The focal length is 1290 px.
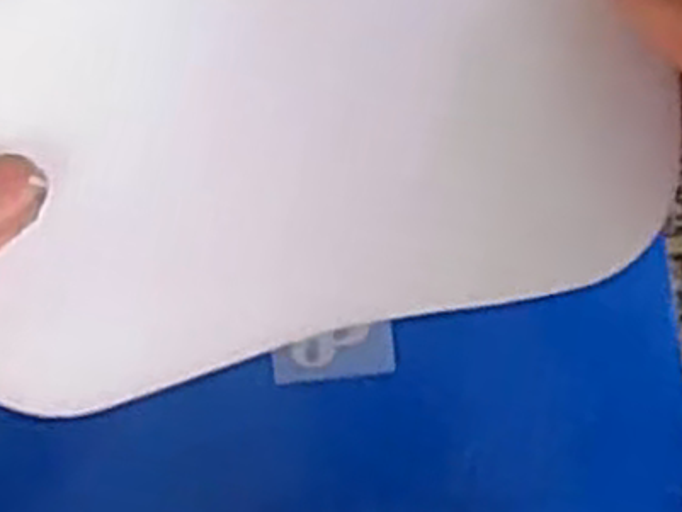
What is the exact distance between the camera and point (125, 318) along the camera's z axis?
313mm

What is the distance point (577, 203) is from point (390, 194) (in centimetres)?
4.6

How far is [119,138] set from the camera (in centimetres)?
30.8

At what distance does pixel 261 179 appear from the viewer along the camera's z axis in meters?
0.319

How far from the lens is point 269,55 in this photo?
12.43 inches

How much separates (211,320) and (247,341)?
10 mm

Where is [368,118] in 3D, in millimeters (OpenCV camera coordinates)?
(7, -35, 322)

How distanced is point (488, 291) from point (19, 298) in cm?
11.5

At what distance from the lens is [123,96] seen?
12.06 inches

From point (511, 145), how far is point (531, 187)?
12mm

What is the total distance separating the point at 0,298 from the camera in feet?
0.988

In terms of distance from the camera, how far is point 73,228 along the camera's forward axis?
30.7cm

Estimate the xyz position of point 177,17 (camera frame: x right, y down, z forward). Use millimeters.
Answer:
(-40, -58, 307)

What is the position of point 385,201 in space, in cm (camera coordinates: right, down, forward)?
(1.1, -1.4, 32.5)

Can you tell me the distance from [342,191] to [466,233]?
0.108ft

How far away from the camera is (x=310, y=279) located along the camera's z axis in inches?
12.73

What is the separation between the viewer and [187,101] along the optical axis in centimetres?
31.2
